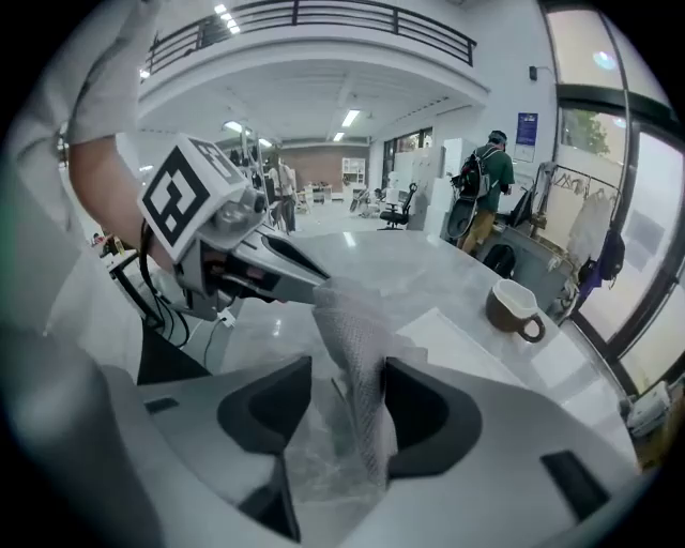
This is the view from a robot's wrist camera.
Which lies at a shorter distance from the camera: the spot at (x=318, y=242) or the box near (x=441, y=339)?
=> the box near (x=441, y=339)
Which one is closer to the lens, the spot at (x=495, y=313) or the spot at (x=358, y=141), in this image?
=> the spot at (x=495, y=313)
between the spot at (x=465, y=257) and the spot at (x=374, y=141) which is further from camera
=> the spot at (x=374, y=141)
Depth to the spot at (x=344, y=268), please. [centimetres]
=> roughly 40.6 cm
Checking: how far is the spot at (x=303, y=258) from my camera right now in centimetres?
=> roughly 17.1 cm
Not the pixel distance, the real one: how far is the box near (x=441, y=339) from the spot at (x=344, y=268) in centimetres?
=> roughly 29.0 cm
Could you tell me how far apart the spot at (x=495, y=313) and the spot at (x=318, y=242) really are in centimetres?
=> roughly 51.7 cm
